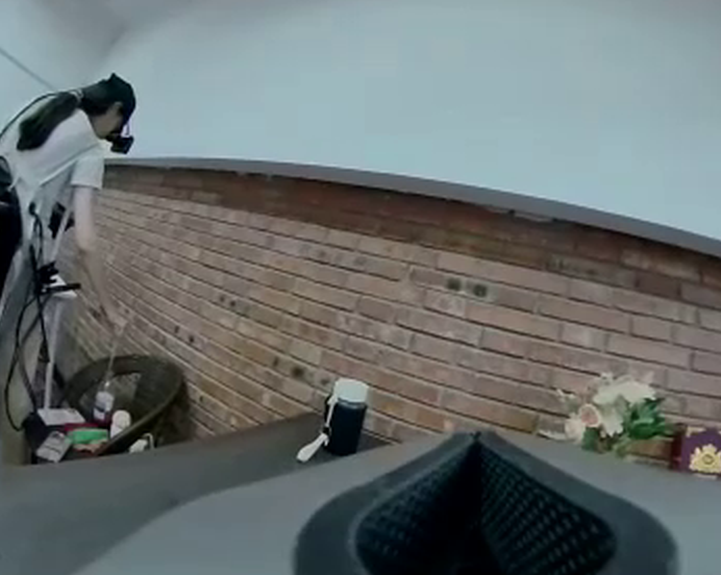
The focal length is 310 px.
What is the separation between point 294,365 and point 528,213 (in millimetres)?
815

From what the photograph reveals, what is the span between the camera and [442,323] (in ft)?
2.642

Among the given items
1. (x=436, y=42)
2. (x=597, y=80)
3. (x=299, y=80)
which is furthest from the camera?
(x=299, y=80)

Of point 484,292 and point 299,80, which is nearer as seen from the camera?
point 484,292

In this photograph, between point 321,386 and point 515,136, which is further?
point 321,386

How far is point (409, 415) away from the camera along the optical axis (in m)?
0.797

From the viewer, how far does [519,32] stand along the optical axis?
29.01 inches

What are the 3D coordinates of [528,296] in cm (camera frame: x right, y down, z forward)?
(41.8, 2.7, 71.6)

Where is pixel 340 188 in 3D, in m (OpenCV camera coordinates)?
(-0.074, -0.323, 1.040)

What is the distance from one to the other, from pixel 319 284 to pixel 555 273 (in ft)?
2.252

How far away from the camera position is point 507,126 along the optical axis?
69.3 centimetres

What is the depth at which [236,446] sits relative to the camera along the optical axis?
60.4 cm

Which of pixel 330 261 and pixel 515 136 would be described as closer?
pixel 515 136

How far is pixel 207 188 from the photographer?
1367 millimetres

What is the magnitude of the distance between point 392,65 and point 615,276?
948 millimetres

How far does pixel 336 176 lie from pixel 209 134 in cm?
68.8

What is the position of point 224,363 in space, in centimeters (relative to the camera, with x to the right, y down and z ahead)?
(-47.7, 25.8, 111.2)

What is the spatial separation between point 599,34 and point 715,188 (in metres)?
0.624

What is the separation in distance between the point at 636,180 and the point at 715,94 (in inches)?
18.19

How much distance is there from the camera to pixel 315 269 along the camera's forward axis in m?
1.017

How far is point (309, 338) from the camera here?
97.7 cm

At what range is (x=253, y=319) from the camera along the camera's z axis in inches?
42.89

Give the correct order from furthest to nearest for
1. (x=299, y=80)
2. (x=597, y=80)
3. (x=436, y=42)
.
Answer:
(x=299, y=80) → (x=436, y=42) → (x=597, y=80)
